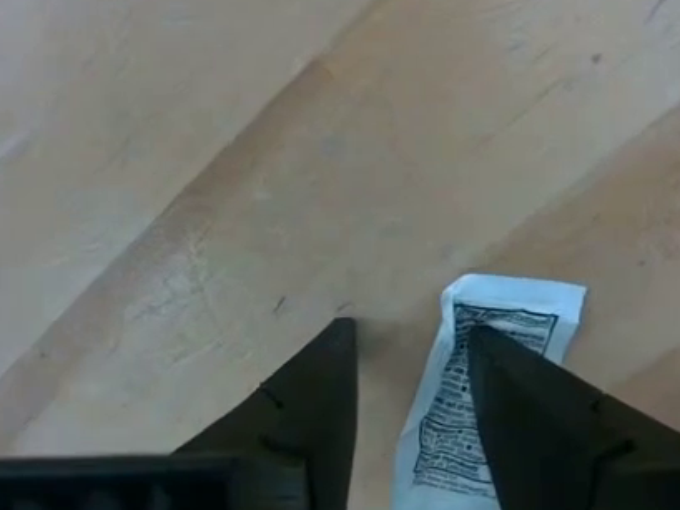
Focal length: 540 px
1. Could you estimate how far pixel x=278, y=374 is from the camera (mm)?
~81 mm
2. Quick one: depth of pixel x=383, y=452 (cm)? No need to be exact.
~11 cm
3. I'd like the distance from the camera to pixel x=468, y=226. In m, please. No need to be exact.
~0.09 m
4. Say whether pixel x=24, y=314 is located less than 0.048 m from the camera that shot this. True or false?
false
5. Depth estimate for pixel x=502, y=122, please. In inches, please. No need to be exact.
~3 in
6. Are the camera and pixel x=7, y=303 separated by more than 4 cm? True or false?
true
